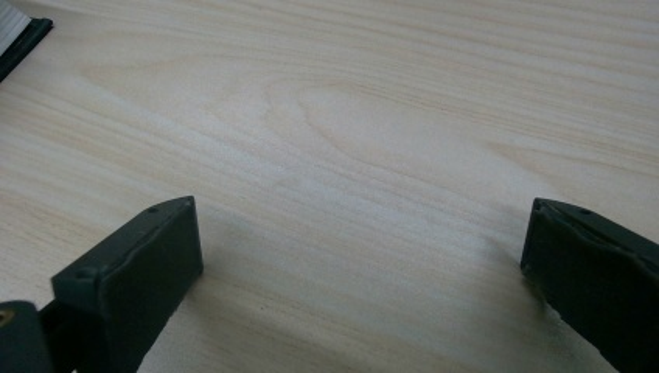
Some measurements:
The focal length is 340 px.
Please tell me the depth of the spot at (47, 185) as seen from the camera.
11.0 centimetres
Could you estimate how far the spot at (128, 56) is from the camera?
13.7 centimetres
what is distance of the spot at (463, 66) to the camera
13.4 centimetres
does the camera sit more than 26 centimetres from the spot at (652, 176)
no
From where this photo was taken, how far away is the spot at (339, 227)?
10.3 centimetres
